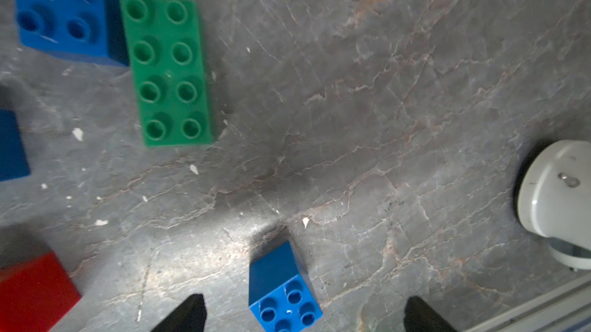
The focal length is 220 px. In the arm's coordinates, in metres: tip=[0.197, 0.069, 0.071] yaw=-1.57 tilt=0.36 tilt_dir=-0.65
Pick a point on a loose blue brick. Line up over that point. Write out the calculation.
Loose blue brick: pixel (285, 297)
Going straight down, the gripper lands at: (294, 254)
Gap right in the picture ≈ -0.008 m
Gap up in the picture ≈ -0.016 m
Picture right, in the arm's axes = (cos(yaw), sin(yaw)) = (cos(-1.57), sin(-1.57)) = (0.001, -1.000)
Picture up, in the arm's axes = (-sin(yaw), cos(yaw)) = (1.000, 0.001)
Move = gap right × picture right + gap up × picture up = -0.008 × (0.001, -1.000) + (-0.016) × (1.000, 0.001) = (-0.016, 0.008) m
New position = tip + move = (0.197, 0.069) + (-0.016, 0.008) = (0.181, 0.077) m
Distance to move = √((-0.016)² + 0.008²) = 0.018 m
Lined up before the move (within 0.02 m)? 0.018 < 0.02, so yes
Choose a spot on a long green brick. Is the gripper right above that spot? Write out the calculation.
Long green brick: pixel (170, 71)
Going straight down, the gripper lands at: (294, 254)
Gap right in the picture ≈ -0.061 m
Gap up in the picture ≈ 0.095 m
Picture right, in the arm's axes = (cos(yaw), sin(yaw)) = (cos(-1.57), sin(-1.57)) = (0.001, -1.000)
Picture up, in the arm's axes = (-sin(yaw), cos(yaw)) = (1.000, 0.001)
Move = gap right × picture right + gap up × picture up = -0.061 × (0.001, -1.000) + 0.095 × (1.000, 0.001) = (0.095, 0.061) m
New position = tip + move = (0.197, 0.069) + (0.095, 0.061) = (0.292, 0.130) m
Distance to move = √(0.095² + 0.061²) = 0.113 m
Lined up (within 0.02 m)? 0.113 ≥ 0.02, so no
